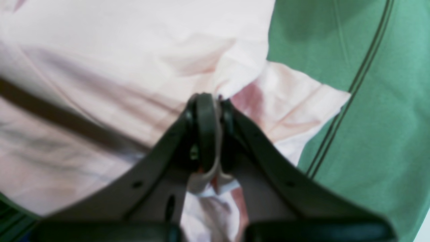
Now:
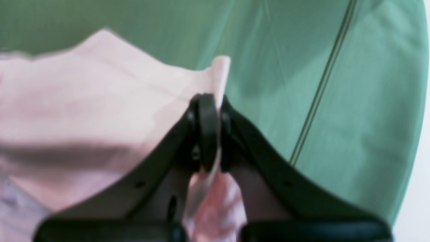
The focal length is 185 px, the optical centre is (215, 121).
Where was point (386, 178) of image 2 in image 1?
out of view
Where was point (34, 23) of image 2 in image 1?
out of view
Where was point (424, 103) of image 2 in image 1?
out of view
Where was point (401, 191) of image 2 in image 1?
out of view
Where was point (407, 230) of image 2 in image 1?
out of view
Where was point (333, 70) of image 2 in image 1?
[393, 20]
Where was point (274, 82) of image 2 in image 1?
[325, 27]
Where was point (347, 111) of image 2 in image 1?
[403, 70]
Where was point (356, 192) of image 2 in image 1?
[404, 163]
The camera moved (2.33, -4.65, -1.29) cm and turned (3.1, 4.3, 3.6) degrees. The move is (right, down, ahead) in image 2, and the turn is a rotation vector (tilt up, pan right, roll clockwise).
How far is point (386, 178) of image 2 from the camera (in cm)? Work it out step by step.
In image 1: out of view, so can't triangulate
Estimated depth ~ 24.8 cm
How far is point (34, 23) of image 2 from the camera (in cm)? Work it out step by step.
In image 1: out of view, so can't triangulate
Estimated depth ~ 15.5 cm
